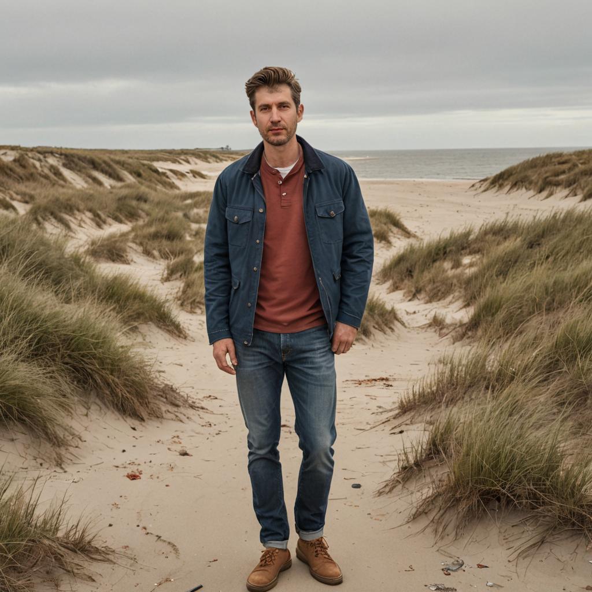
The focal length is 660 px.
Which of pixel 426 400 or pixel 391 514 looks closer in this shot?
pixel 391 514

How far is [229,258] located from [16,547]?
4.87 ft

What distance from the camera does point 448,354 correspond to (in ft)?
22.2

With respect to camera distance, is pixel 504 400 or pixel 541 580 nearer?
pixel 541 580

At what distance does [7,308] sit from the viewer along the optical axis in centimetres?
469

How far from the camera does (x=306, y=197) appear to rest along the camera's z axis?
286 cm

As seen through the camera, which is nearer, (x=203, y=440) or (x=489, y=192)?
(x=203, y=440)

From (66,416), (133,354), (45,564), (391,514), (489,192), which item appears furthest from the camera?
(489,192)

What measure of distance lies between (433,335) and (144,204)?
12571 mm

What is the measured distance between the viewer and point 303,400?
2.87m

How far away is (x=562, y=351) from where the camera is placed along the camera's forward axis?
4566 millimetres

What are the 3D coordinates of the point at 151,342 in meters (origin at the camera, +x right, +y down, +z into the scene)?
(-1.50, 0.48, 6.86)

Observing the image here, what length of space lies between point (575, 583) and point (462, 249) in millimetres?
8692

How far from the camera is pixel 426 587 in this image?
2.85 meters

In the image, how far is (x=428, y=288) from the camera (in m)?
9.87

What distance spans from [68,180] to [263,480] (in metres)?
25.3

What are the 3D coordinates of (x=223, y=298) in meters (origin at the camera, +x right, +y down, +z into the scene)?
(-0.33, 0.01, 3.01)

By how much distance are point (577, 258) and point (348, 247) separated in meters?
5.44

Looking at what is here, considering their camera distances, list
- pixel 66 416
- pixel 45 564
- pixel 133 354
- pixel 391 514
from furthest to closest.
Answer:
pixel 133 354 → pixel 66 416 → pixel 391 514 → pixel 45 564

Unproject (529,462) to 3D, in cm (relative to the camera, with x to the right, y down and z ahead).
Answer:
(110, 79, 313)

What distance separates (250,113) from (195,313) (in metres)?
5.85

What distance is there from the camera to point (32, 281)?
21.0 ft

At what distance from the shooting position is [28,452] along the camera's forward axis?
12.7 feet
